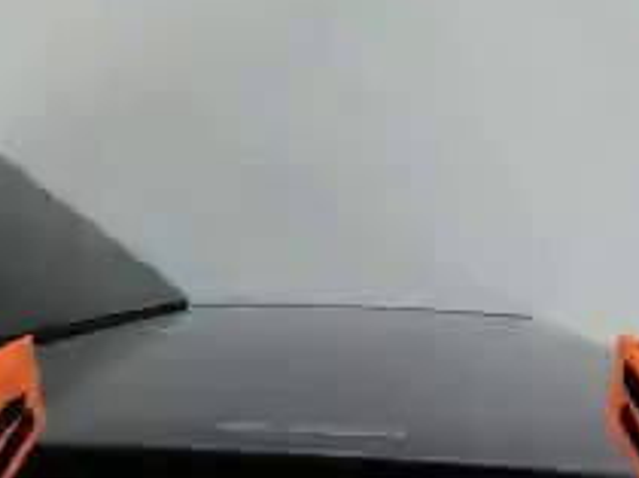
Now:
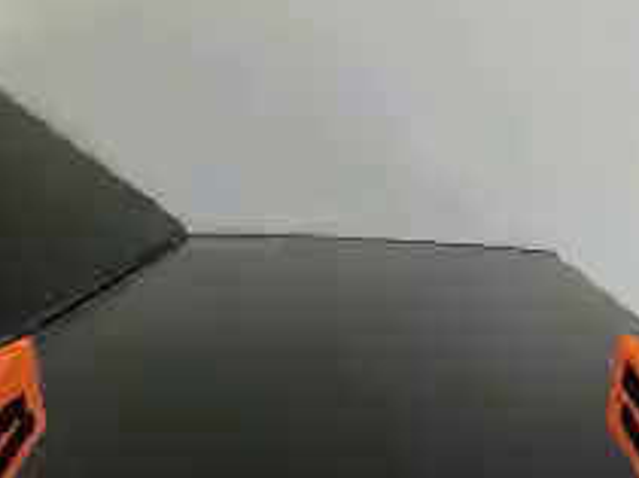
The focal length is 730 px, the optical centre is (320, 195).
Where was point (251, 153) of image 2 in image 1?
[251, 229]
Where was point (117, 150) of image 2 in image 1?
[129, 227]
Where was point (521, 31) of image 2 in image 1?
[492, 120]
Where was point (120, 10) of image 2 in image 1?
[138, 104]
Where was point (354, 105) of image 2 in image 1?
[345, 185]
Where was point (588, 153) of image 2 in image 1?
[558, 227]
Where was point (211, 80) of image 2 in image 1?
[217, 164]
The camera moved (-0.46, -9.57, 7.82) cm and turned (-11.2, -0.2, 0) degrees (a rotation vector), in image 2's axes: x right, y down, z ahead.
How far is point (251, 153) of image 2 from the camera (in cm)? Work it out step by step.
Match in image 1: (251, 229)
Lens distortion: small
Without the rotation = (251, 229) rotated by (11.2, 0.2, 0) degrees = (253, 85)
Shift in y = 85 - 153 = -68 px
Pixels from centre = 85 - 195 = -110 px
Depth = (focal length * move down - pixels from centre * move ahead) / shift = (730 * (-9.57) - (-110) * 7.82) / (-68) = (-6986.1 - (-860.2)) / (-68) = -6125.9 / (-68) = 90.1 cm
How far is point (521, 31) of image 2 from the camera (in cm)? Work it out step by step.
Match in image 1: (492, 120)
Lens distortion: small
Without the rotation = (492, 120) rotated by (11.2, 0.2, 0) degrees = (502, -29)
Shift in y = -29 - 31 = -60 px
Pixels from centre = -29 - 195 = -224 px
Depth = (focal length * move down - pixels from centre * move ahead) / shift = (730 * (-9.57) - (-224) * 7.82) / (-60) = (-6986.1 - (-1751.68)) / (-60) = -5234.42 / (-60) = 87.2 cm
